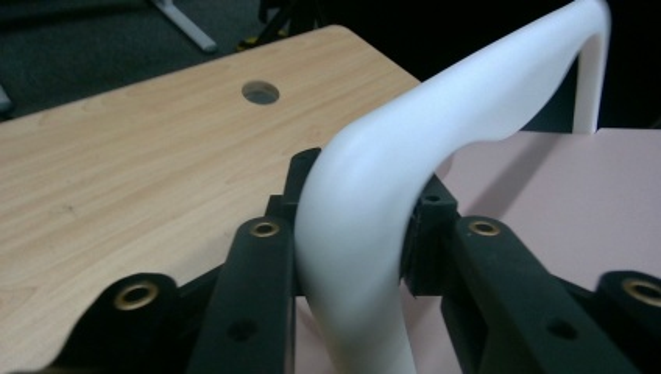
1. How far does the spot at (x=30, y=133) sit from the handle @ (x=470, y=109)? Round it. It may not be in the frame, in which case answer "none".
Somewhere around 0.41 m.
